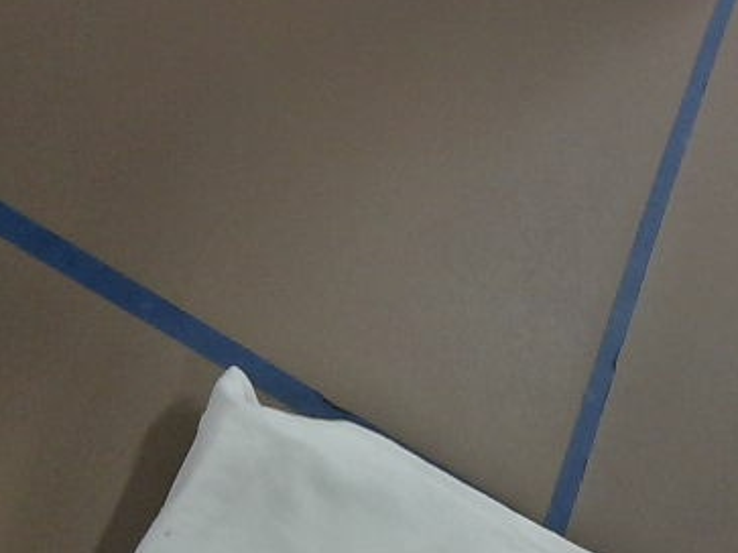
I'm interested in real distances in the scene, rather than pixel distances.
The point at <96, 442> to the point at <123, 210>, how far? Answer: about 7.8 cm
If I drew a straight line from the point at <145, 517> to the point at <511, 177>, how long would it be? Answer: about 19.8 cm
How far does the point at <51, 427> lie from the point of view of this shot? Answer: about 28.5 cm
